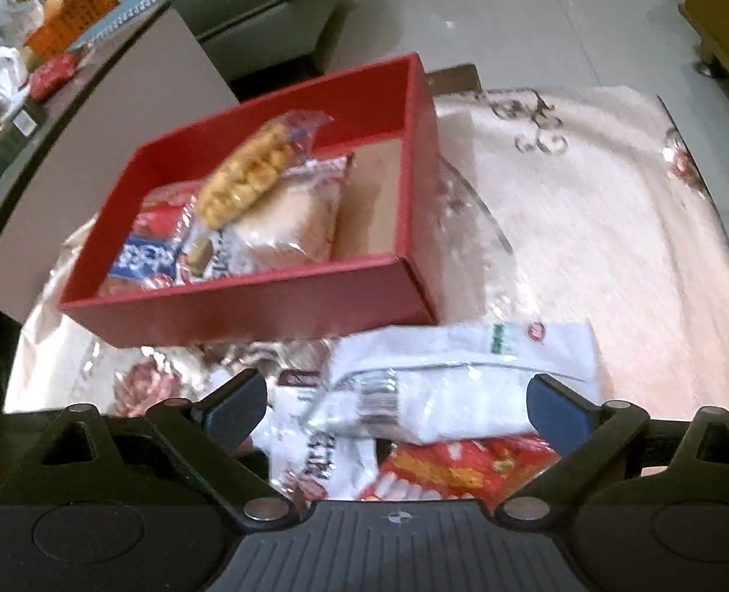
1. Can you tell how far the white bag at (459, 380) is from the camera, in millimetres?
186 mm
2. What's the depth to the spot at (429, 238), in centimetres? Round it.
23 cm
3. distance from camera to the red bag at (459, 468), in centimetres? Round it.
18 cm
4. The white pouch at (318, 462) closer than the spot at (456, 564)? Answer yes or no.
No
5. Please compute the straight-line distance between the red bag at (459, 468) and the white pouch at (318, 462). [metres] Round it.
0.07 m
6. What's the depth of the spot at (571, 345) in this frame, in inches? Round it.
7 in
